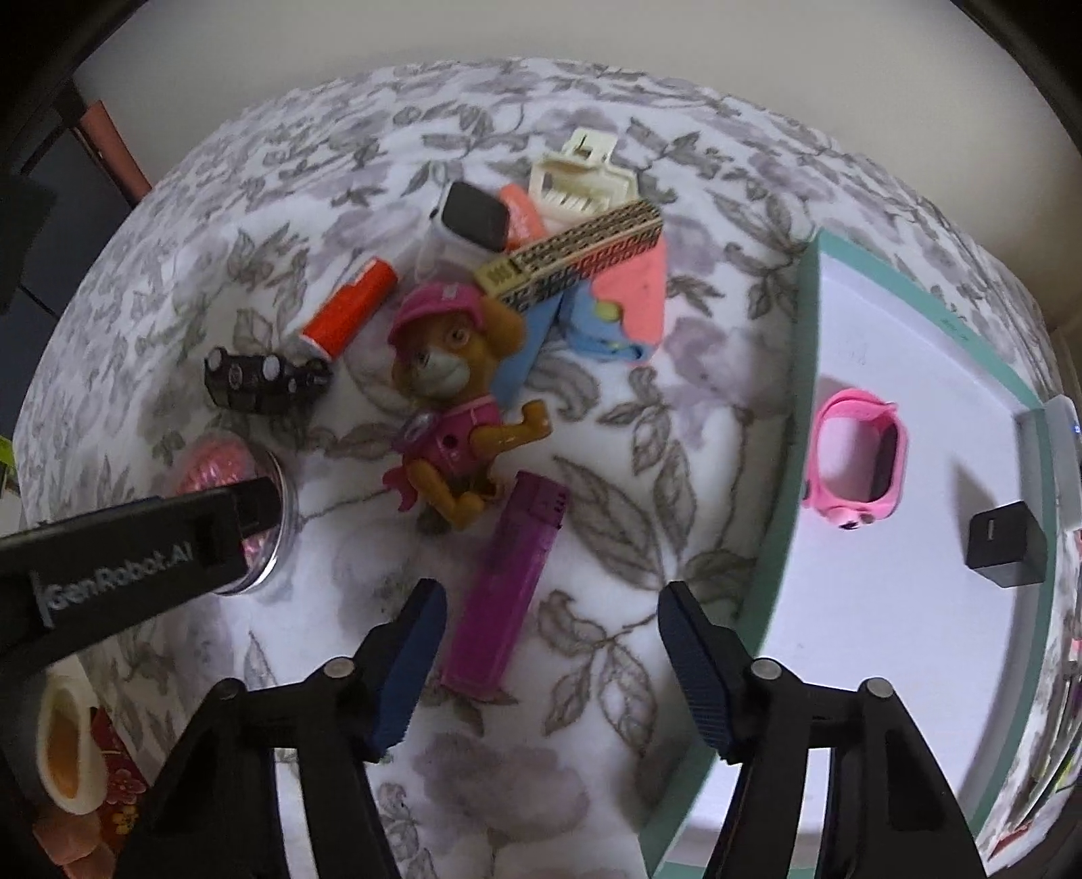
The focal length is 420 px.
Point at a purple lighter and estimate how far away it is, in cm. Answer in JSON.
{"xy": [508, 583], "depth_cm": 13.6}
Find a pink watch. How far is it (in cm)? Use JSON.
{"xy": [855, 468], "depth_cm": 14.7}
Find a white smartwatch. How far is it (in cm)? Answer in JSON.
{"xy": [472, 216], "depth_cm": 14.3}
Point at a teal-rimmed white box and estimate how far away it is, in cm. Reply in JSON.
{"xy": [769, 540], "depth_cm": 13.2}
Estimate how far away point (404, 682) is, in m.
0.079
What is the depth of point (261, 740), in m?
0.053
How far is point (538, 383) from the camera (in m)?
0.165
